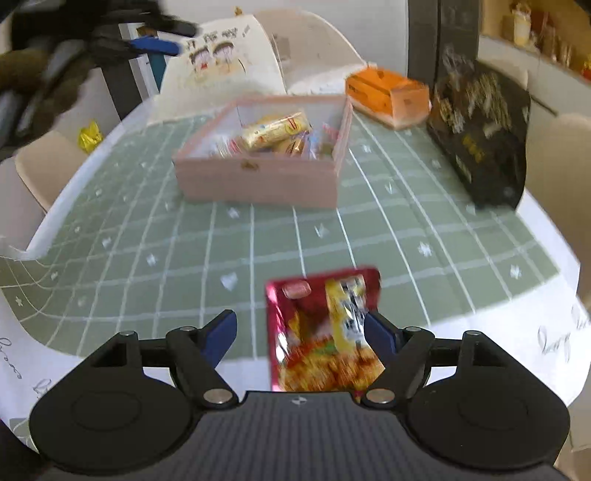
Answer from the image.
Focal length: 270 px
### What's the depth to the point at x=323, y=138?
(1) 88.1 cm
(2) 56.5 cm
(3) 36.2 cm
(3)

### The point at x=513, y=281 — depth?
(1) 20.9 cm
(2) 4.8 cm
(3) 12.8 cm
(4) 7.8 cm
(1)

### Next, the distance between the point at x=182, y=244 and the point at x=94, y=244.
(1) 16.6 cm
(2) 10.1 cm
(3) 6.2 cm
(1)

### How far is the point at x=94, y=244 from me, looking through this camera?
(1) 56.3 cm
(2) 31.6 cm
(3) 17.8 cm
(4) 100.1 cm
(2)

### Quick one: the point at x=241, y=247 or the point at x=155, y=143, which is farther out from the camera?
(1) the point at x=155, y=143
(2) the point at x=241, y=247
(1)

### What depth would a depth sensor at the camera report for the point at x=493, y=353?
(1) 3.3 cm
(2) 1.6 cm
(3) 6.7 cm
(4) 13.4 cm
(3)

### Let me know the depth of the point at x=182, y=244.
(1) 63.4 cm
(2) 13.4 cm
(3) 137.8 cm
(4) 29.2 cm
(4)

